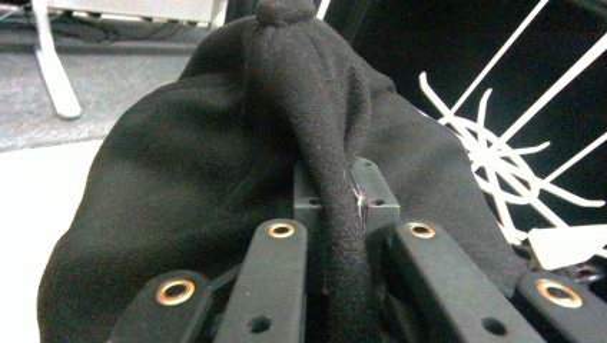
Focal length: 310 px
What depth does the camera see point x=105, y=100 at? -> 1.30m
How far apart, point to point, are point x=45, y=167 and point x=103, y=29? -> 1.67m
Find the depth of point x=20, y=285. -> 0.30m
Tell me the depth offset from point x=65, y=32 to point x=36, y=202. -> -1.18m
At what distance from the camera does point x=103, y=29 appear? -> 1.69m
